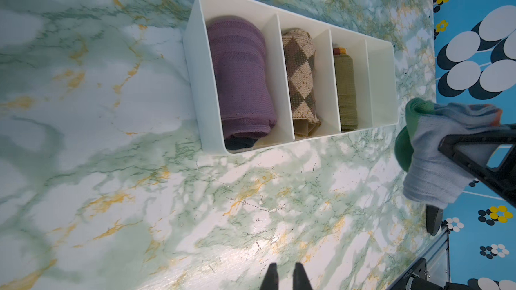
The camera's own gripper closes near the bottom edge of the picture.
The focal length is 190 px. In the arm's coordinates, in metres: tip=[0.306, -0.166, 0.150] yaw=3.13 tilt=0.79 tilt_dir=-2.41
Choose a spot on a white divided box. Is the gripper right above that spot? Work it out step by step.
White divided box: pixel (279, 22)
Going straight down, the gripper lands at: (203, 217)
Error right in the picture ≈ 0.046 m
Error up in the picture ≈ 0.175 m
Picture right, in the arm's axes = (cos(yaw), sin(yaw)) = (cos(3.13), sin(3.13)) = (-1.000, 0.012)
Picture up, in the arm's axes = (-sin(yaw), cos(yaw)) = (-0.012, -1.000)
Move = error right × picture right + error up × picture up = 0.046 × (-1.000, 0.012) + 0.175 × (-0.012, -1.000) = (-0.048, -0.174) m
New position = tip + move = (0.306, -0.166) + (-0.048, -0.174) = (0.258, -0.340) m
Distance to move = √((-0.048)² + (-0.174)²) = 0.180 m
Lined up (within 0.02 m)? 0.180 ≥ 0.02, so no
